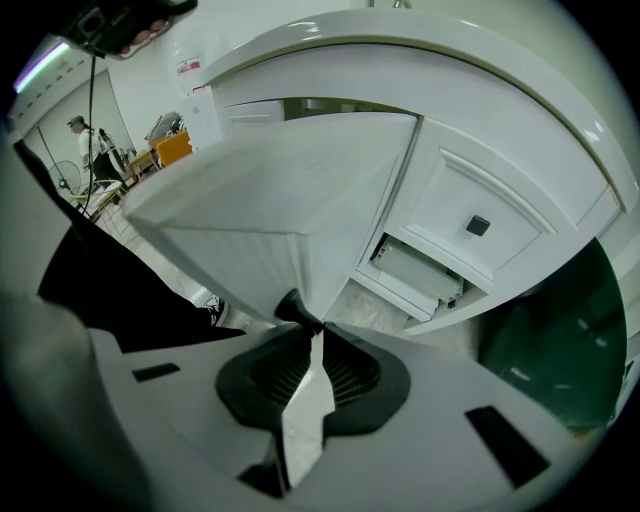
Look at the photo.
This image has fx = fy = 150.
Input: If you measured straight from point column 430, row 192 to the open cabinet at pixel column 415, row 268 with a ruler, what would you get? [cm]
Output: 22.4 cm.
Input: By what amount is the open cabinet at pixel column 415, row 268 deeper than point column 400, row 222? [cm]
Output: 9.0 cm.
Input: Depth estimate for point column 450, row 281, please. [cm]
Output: 30.7 cm.
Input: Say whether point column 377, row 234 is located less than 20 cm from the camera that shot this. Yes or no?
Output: No.
